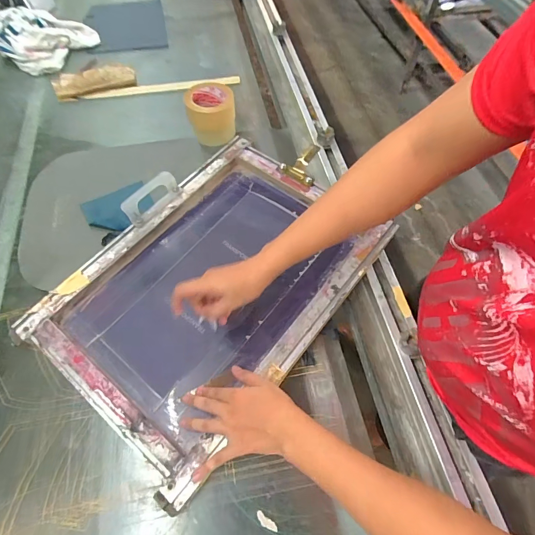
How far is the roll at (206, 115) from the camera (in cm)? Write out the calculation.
Endpoints: (209, 83), (209, 147)
Real size: about 15.1 cm
Size in the image = 147 - 83 = 64 px
Focal length: about 350 px
Distance = focal length * real size / size in the image = 350 * 15.1 / 64 = 82.6 cm
